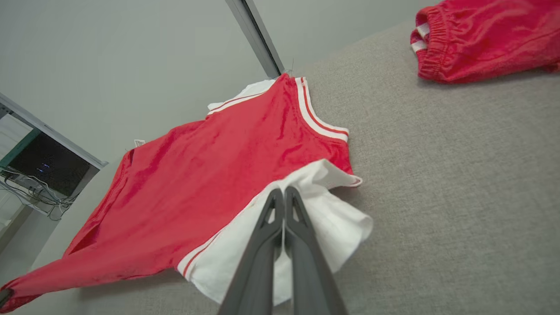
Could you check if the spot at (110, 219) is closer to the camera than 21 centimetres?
no

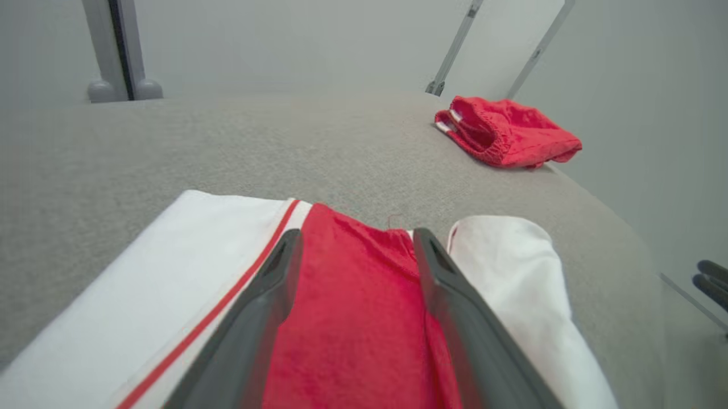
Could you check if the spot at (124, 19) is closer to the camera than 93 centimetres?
yes

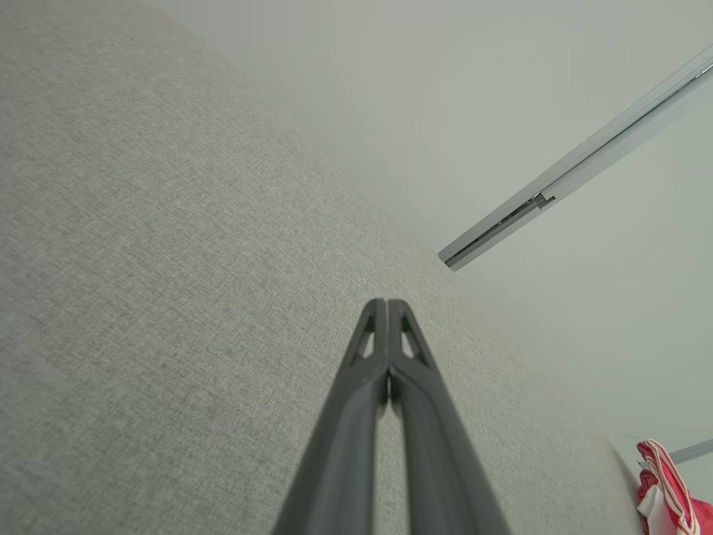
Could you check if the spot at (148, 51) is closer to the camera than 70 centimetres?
yes

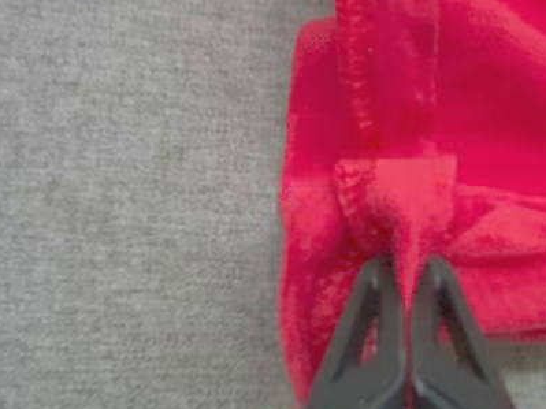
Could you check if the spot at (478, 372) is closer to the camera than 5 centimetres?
no

